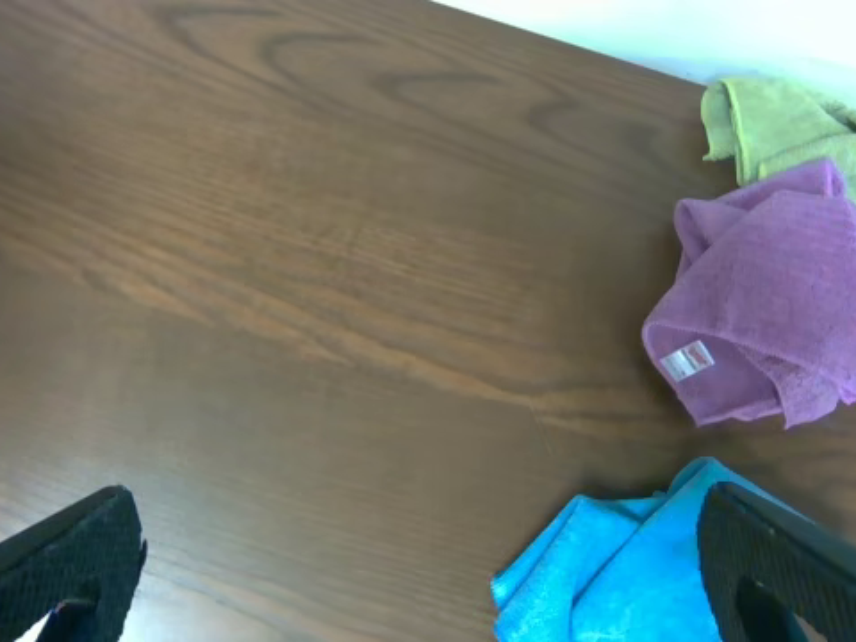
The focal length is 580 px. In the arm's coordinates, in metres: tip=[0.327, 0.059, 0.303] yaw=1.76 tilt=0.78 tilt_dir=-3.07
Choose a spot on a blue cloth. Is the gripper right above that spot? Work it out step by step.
Blue cloth: pixel (600, 582)
Going straight down, the gripper lands at: (361, 528)
Gap right in the picture ≈ 0.145 m
Gap up in the picture ≈ -0.031 m
Picture right, in the arm's axes = (cos(yaw), sin(yaw)) = (cos(1.76), sin(1.76)) = (-0.188, 0.982)
Picture up, in the arm's axes = (-sin(yaw), cos(yaw)) = (-0.982, -0.188)
Move = gap right × picture right + gap up × picture up = 0.145 × (-0.188, 0.982) + (-0.031) × (-0.982, -0.188) = (0.003, 0.148) m
Goal = tip + move = (0.327, 0.059) + (0.003, 0.148) = (0.330, 0.207) m
Length of the move = √(0.003² + 0.148²) = 0.148 m
Lined up (within 0.02 m)? 0.148 ≥ 0.02, so no
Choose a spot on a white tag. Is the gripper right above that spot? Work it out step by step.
White tag: pixel (691, 359)
Going straight down, the gripper lands at: (361, 528)
Gap right in the picture ≈ 0.237 m
Gap up in the picture ≈ 0.117 m
Picture right, in the arm's axes = (cos(yaw), sin(yaw)) = (cos(1.76), sin(1.76)) = (-0.188, 0.982)
Picture up, in the arm's axes = (-sin(yaw), cos(yaw)) = (-0.982, -0.188)
Move = gap right × picture right + gap up × picture up = 0.237 × (-0.188, 0.982) + 0.117 × (-0.982, -0.188) = (-0.159, 0.211) m
Goal = tip + move = (0.327, 0.059) + (-0.159, 0.211) = (0.168, 0.270) m
Length of the move = √((-0.159)² + 0.211²) = 0.264 m
Lined up (within 0.02 m)? 0.264 ≥ 0.02, so no
